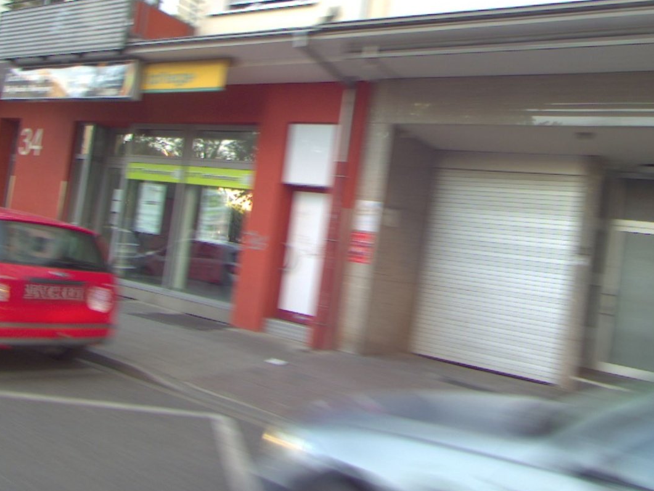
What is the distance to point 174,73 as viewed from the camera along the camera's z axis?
9705 mm

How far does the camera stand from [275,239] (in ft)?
31.5

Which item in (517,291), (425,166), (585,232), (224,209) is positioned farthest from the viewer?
(224,209)

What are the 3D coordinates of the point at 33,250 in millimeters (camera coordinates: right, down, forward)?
(-3052, 46, 6700)

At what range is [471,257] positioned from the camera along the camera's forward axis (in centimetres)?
940

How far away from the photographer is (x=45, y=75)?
11.5 meters

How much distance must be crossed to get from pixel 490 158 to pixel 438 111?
1.58m

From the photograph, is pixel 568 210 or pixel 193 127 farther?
pixel 193 127

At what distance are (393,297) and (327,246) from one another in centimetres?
131

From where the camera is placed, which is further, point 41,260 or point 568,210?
point 568,210

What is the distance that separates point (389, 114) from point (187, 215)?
4.44 meters

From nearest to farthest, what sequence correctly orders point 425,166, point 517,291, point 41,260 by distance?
1. point 41,260
2. point 517,291
3. point 425,166

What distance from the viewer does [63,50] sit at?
10.7 metres

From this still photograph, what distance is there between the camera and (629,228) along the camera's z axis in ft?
29.6

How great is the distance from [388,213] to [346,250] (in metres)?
0.81

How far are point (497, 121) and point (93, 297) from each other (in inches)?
202

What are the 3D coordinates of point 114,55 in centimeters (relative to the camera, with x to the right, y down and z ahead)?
(-342, -297, 1024)

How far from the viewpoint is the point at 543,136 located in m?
7.70

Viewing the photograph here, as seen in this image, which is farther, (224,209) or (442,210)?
(224,209)

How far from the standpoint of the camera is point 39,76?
11.6 metres

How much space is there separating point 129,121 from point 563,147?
26.1 ft

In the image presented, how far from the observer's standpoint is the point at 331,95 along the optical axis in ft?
30.0

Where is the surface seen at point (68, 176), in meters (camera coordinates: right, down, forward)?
(-5.25, -1.37, 13.03)
